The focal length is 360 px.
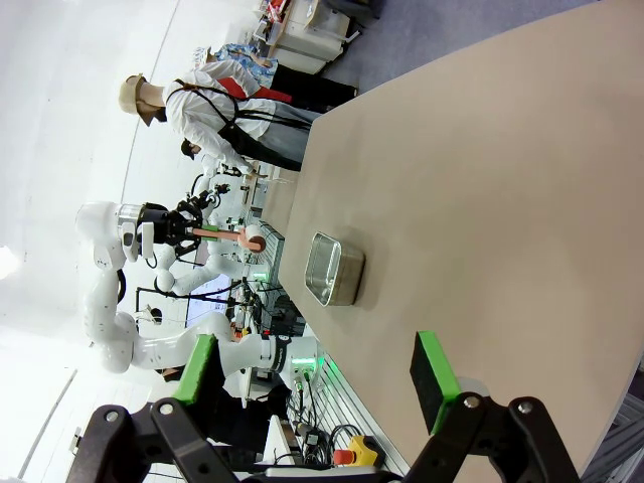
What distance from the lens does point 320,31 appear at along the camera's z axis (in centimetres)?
380.3

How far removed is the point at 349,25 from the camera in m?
3.910

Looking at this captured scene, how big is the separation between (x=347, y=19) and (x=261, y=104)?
10.273ft

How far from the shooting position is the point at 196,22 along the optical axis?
4032 mm

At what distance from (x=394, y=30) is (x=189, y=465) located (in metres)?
3.472

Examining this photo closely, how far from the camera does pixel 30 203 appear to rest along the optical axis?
3679 millimetres

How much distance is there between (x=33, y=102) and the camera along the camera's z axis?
3449 mm

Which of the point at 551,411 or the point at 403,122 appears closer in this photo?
the point at 551,411

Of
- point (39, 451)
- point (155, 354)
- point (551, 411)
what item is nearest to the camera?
point (551, 411)

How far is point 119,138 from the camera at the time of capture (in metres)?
3.975

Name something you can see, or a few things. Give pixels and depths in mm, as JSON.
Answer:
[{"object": "table", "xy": [483, 201], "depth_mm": 412}]

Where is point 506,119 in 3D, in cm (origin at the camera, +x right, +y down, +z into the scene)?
(22.3, -15.6, 38.8)

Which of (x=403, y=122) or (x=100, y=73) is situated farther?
(x=100, y=73)

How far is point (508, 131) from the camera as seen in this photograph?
383 mm

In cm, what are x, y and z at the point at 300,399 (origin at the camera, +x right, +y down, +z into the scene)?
(-8.6, 55.6, 124.5)

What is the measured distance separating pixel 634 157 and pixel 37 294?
219.63 inches

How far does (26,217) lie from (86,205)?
4.510m

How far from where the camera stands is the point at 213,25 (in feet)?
13.543
